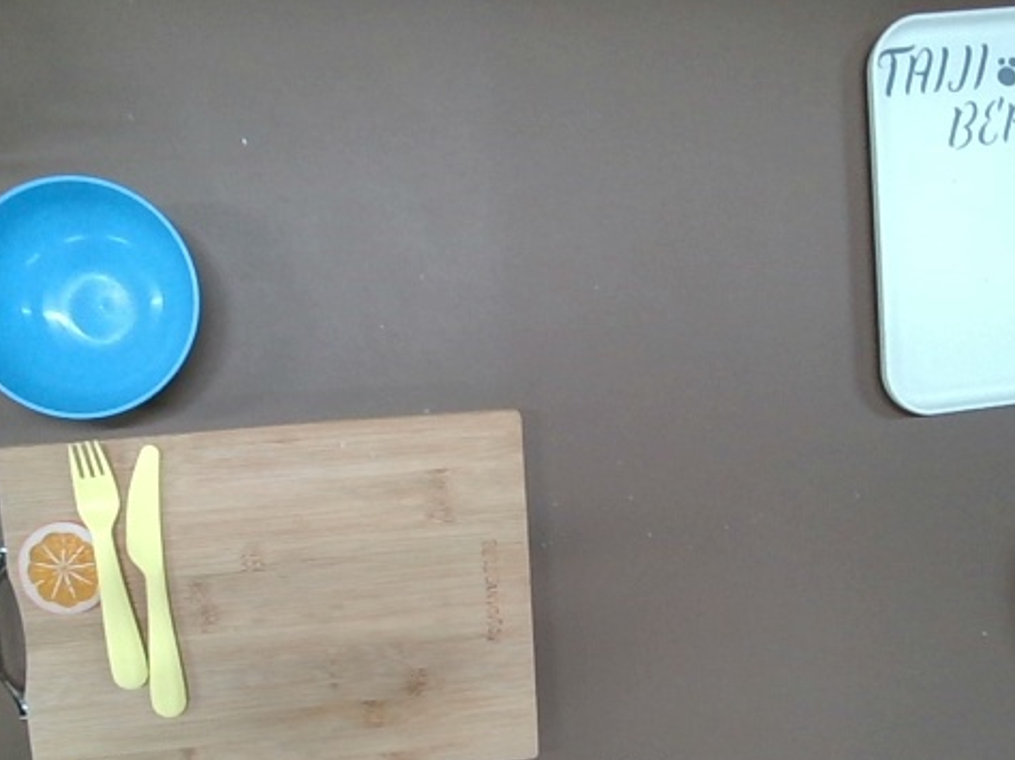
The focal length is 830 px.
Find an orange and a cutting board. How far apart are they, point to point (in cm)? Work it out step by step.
Orange: pixel (56, 566), depth ≈ 51.0 cm
Cutting board: pixel (352, 555), depth ≈ 53.3 cm
Difference across the image ≈ 18.1 cm
Depth difference = 53.3 − 51.0 = 2.3 cm
Straight-line distance = √(difference across the image² + depth difference²) = √(18.1² + 2.3²) = 18.2 cm
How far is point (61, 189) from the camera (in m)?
0.457
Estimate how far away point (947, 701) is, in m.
0.606
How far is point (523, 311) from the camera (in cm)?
54.4
